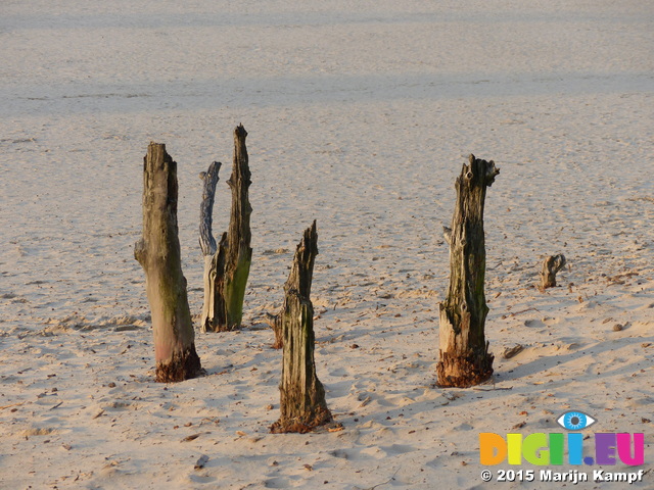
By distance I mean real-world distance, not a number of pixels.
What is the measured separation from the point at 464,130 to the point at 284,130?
3934 millimetres

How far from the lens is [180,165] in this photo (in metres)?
31.0

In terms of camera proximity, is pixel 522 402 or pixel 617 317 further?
pixel 617 317

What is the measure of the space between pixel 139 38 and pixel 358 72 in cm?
1250

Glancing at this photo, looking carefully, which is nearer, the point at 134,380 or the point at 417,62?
the point at 134,380

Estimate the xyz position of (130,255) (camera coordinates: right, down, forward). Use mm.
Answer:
(-2434, 133, 20812)

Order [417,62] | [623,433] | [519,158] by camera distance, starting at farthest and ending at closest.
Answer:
[417,62] > [519,158] > [623,433]

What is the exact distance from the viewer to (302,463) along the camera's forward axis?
9273 millimetres

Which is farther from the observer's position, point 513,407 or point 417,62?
point 417,62

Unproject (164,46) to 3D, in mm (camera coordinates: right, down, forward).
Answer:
(-5553, -6772, 57312)

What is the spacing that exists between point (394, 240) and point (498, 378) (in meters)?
10.1

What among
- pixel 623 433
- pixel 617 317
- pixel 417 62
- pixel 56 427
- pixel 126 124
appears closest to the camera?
pixel 623 433

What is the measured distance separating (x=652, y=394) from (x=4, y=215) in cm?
1583

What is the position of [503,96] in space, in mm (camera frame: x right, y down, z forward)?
(4572, -3856, 43625)

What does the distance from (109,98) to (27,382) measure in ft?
101

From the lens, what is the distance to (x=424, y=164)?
101 ft

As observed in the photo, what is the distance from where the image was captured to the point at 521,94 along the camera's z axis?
43.9 m

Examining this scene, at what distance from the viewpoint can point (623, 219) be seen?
22.4 m

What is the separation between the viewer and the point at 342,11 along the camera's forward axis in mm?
69000

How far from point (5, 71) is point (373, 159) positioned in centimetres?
2056

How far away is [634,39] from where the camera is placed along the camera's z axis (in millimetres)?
59125

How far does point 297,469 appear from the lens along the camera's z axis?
30.0ft

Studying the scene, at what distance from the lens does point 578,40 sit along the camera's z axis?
193 ft
